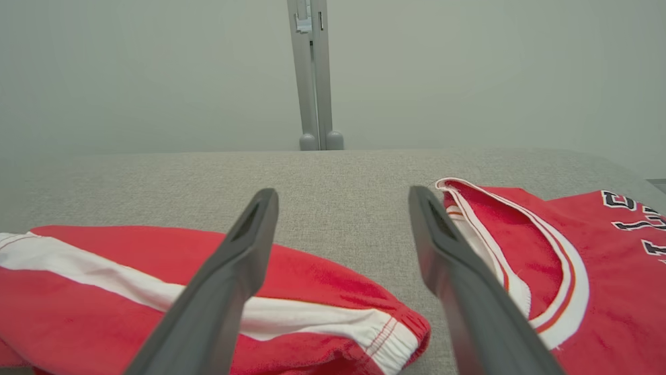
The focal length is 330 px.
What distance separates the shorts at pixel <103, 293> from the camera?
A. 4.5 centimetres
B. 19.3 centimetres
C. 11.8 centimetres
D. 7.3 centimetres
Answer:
B
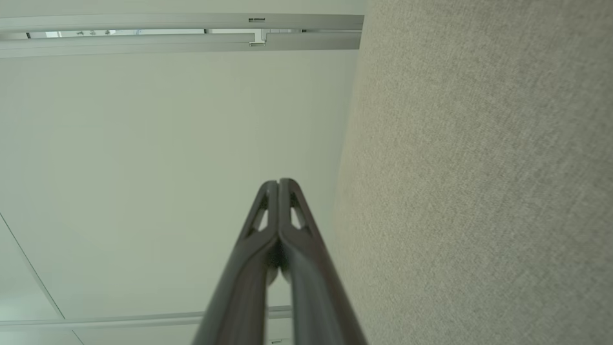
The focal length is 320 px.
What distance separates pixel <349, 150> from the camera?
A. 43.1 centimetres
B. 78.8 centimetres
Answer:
A
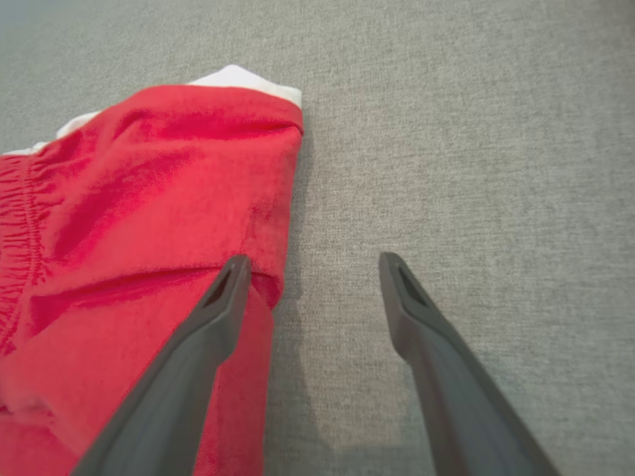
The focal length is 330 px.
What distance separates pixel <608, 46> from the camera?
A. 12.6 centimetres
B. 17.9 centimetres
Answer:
A
